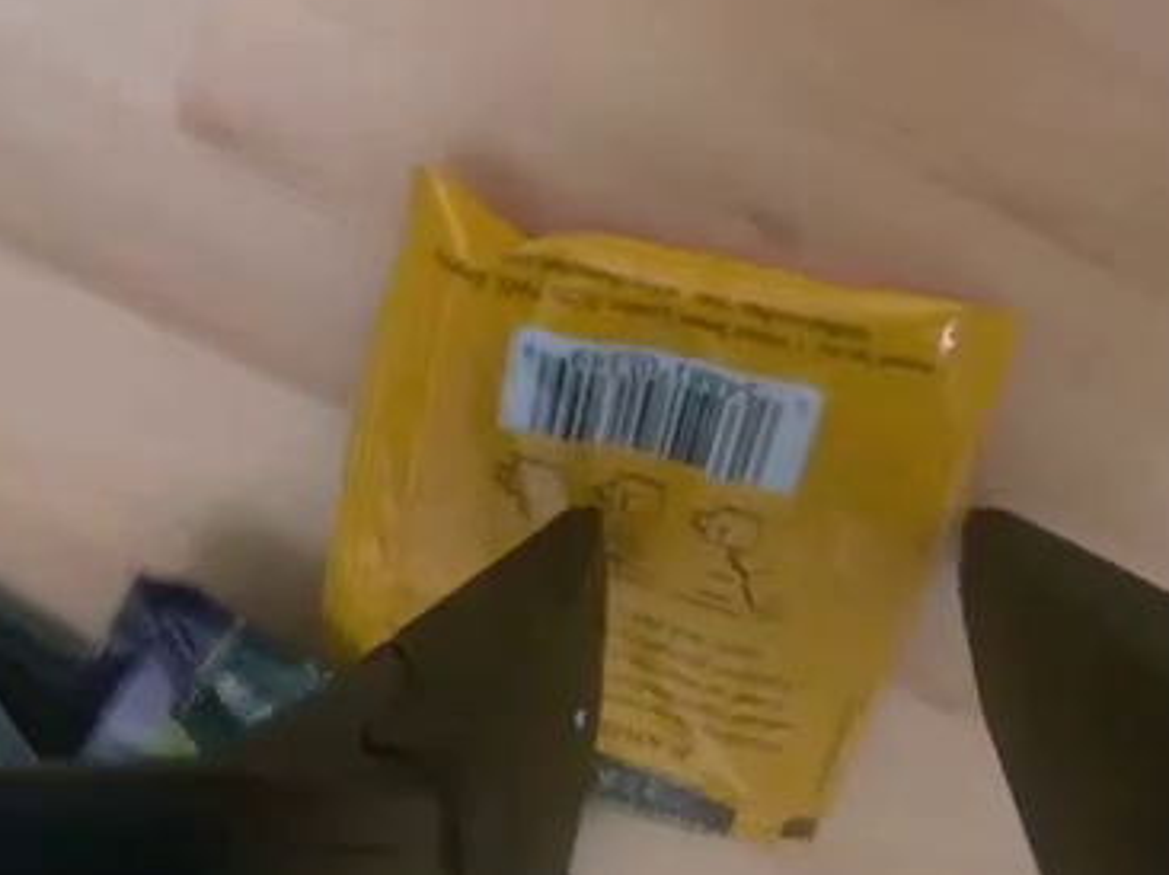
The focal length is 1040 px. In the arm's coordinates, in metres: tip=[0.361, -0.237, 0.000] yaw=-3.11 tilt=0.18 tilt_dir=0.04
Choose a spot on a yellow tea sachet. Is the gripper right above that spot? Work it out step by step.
Yellow tea sachet: at (662, 515)
Going straight down, the gripper lands at: (798, 547)
Gap right in the image ≈ -0.015 m
Gap up in the image ≈ 0.003 m
Image right, in the arm's axes = (cos(yaw), sin(yaw)) = (cos(-3.11), sin(-3.11)) = (-1.000, -0.032)
Image up, in the arm's axes = (-sin(yaw), cos(yaw)) = (0.032, -1.000)
Move = gap right × image right + gap up × image up = -0.015 × (-1.000, -0.032) + 0.003 × (0.032, -1.000) = (0.015, -0.003) m
Goal = tip + move = (0.361, -0.237) + (0.015, -0.003) = (0.376, -0.240) m
Distance to move = √(0.015² + (-0.003)²) = 0.015 m
Lined up (within 0.02 m)? 0.015 < 0.02, so yes
